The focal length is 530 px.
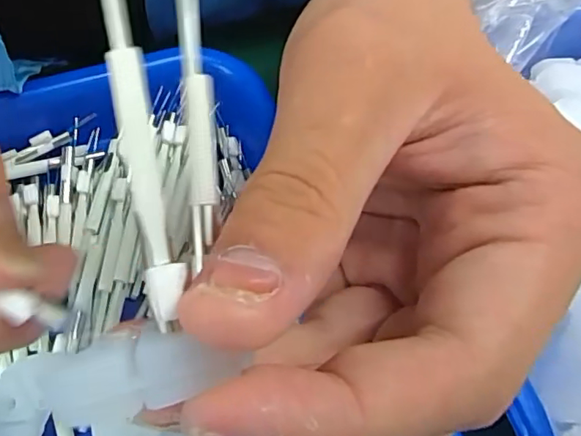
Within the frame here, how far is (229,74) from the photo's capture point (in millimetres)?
213

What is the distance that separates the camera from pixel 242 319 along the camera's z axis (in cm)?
7.4

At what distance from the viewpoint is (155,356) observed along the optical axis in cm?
7.6

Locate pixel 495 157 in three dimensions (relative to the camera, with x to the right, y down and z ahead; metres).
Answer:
(0.037, -0.011, 0.108)

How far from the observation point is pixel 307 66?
10.3 centimetres

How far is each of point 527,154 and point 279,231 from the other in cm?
5.2

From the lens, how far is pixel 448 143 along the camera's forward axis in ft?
0.363

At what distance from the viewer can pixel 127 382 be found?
0.077 metres

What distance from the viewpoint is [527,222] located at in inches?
3.99

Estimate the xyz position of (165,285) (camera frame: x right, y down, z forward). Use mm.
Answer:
(-19, 10, 79)

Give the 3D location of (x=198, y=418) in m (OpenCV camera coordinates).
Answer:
(-0.013, 0.028, 0.073)

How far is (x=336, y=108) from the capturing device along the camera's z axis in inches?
3.73

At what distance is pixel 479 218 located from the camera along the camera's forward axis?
0.105 m
